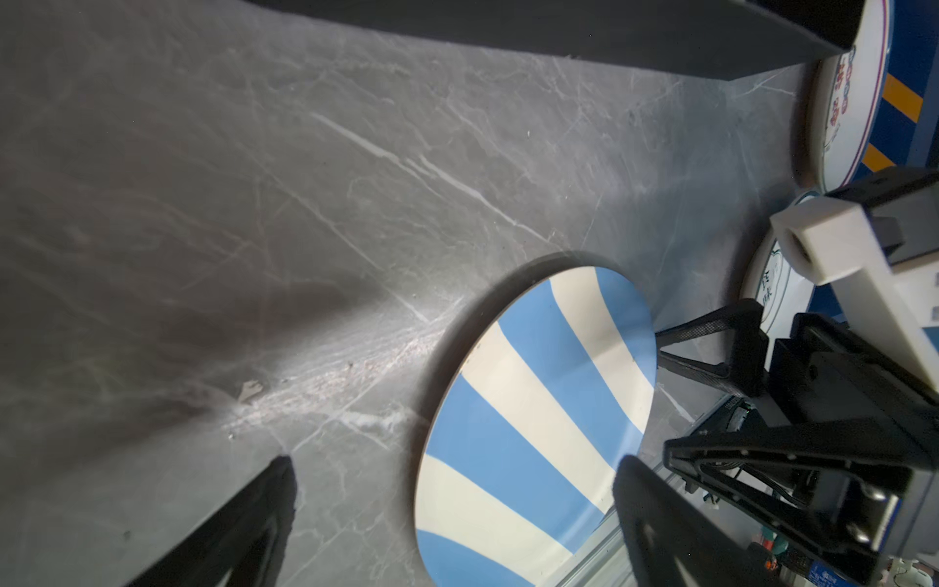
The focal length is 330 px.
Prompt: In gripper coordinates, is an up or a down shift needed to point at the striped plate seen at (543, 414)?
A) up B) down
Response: B) down

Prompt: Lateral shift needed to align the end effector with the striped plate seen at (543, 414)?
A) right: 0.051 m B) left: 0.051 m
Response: A) right: 0.051 m

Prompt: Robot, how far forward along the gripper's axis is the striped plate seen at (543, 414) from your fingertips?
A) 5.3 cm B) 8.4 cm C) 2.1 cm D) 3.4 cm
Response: B) 8.4 cm

